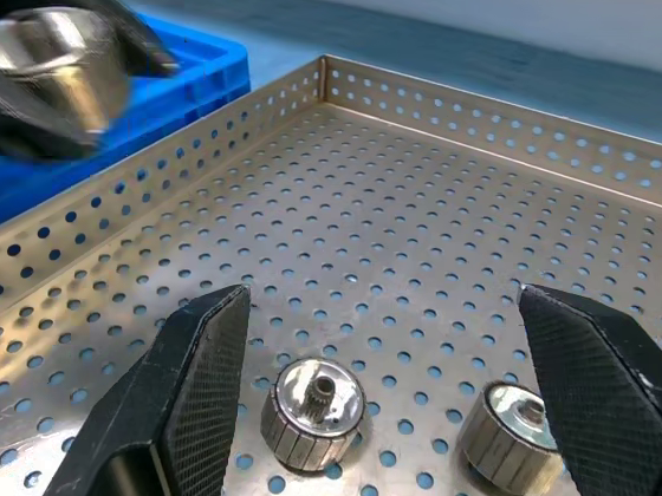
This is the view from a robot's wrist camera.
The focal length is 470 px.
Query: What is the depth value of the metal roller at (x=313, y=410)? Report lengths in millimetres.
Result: roughly 168 mm
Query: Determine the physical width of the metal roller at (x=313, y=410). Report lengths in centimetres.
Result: roughly 3.5 cm
